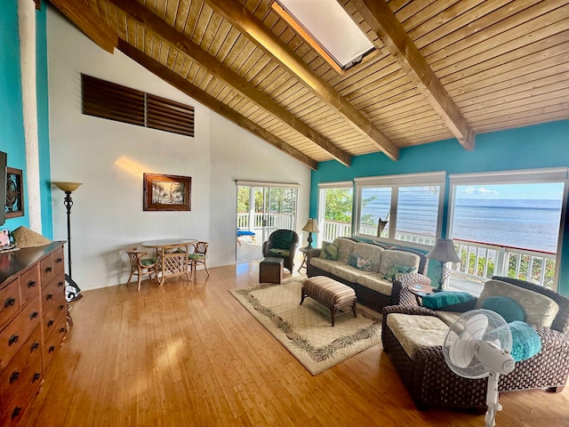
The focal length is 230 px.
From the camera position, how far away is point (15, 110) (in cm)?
237

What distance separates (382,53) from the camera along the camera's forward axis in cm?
261

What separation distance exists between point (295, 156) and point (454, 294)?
443cm

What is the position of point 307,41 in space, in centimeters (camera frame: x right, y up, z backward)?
(26, 197, -268)

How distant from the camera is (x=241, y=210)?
8047 millimetres

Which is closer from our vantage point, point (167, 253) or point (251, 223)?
point (167, 253)

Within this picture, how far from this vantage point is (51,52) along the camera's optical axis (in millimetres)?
3477

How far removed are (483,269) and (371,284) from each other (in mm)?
1790

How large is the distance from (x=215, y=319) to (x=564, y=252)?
433cm

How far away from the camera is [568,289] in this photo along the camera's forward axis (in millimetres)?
2748

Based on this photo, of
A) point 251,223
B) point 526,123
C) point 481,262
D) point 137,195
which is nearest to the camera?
point 526,123

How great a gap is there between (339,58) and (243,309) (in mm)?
3570

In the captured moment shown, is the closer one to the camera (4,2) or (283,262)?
(4,2)

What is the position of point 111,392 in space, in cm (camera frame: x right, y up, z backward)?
(-138, -143, -187)

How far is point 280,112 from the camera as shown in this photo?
13.8 feet

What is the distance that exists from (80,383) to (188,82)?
15.5 ft

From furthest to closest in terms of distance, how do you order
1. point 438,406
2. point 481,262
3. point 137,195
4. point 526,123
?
point 137,195 → point 481,262 → point 526,123 → point 438,406

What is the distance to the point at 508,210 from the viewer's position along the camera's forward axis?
10.7 feet

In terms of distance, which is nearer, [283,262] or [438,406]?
[438,406]

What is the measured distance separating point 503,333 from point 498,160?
2863 millimetres

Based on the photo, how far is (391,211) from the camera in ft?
15.3

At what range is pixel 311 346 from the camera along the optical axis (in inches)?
99.6

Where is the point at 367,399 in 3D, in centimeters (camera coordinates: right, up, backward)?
(67, -150, -189)
